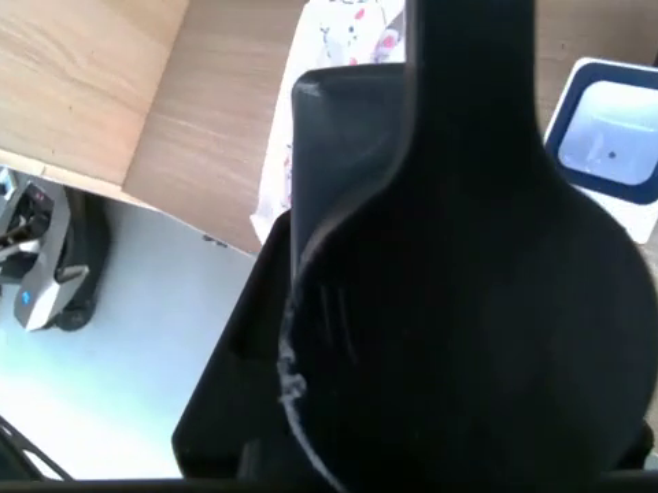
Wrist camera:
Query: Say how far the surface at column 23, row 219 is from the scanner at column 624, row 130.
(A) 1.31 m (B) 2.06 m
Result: B
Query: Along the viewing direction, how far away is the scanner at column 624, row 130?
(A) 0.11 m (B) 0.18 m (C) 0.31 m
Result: C
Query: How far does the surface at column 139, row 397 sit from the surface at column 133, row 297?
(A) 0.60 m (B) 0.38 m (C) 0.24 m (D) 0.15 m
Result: B
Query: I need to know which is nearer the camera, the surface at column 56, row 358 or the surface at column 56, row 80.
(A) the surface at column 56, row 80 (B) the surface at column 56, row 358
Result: A
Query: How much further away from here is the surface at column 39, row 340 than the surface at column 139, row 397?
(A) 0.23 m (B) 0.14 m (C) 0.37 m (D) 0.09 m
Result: C
